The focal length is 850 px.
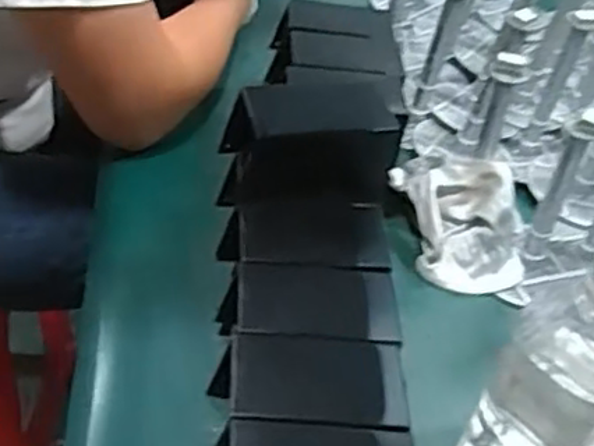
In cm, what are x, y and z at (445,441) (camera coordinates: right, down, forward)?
(9.7, 14.4, 58.2)

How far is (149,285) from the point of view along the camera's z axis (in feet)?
2.114

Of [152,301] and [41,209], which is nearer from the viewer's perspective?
[152,301]

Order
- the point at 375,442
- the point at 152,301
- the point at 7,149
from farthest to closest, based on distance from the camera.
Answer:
the point at 7,149 > the point at 152,301 > the point at 375,442

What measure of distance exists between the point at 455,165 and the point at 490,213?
53mm

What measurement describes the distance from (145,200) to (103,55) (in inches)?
4.84

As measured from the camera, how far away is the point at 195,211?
0.678 m

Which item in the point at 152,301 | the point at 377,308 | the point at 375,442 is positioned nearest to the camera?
the point at 375,442

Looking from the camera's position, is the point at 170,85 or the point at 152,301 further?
the point at 170,85

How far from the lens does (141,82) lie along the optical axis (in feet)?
2.371

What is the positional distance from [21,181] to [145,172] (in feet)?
0.562

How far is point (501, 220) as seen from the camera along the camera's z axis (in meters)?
0.692

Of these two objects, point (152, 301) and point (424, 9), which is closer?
point (152, 301)

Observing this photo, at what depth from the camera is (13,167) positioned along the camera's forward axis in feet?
2.731

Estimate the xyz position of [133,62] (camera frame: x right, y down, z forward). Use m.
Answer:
(-0.137, -0.135, 0.703)

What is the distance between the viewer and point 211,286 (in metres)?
0.640

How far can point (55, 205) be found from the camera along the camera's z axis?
81.8 centimetres

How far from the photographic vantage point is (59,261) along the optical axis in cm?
80.9

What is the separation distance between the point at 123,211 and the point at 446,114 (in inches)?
13.57

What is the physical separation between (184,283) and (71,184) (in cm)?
24.9

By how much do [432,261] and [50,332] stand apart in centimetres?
94.2

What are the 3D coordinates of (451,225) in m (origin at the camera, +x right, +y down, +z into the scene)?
(0.125, 0.001, 0.711)

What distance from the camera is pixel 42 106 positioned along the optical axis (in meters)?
0.899
